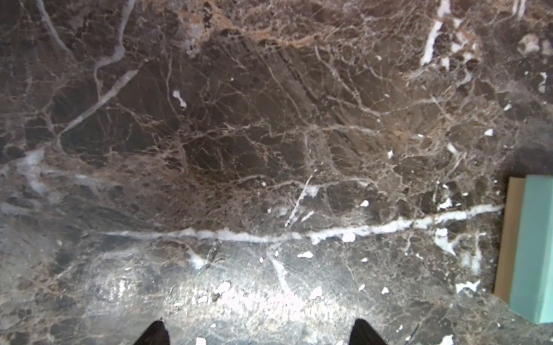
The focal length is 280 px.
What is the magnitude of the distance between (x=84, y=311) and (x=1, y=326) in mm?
36

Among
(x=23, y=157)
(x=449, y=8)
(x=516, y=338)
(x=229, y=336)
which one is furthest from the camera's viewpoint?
(x=516, y=338)

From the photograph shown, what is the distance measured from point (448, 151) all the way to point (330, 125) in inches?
3.15

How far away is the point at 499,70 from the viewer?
0.189 metres

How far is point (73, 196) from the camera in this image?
0.129m

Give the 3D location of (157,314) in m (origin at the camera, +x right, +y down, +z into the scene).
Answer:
(-0.063, 0.070, 0.144)

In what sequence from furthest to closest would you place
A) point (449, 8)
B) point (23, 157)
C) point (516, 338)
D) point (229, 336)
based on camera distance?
point (516, 338) > point (449, 8) > point (229, 336) > point (23, 157)

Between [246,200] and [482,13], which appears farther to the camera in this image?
[482,13]

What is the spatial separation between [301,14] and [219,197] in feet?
0.331

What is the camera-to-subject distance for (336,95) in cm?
16.2

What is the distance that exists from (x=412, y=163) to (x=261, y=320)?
124 mm

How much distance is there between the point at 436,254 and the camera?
188 millimetres

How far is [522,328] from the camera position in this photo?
211 millimetres

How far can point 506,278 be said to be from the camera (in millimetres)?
192

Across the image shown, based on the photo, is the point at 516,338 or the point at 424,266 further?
the point at 516,338

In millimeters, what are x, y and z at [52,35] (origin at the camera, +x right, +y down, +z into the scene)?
(-103, -59, 123)

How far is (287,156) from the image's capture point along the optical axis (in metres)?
0.157

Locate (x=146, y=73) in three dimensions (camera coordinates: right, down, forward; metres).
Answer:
(-0.064, -0.045, 0.135)

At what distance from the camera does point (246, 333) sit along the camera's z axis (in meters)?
0.158

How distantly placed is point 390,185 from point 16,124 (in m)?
0.196

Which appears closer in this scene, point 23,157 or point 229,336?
point 23,157

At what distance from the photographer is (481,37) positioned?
0.603 ft

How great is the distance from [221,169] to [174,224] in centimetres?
3.6
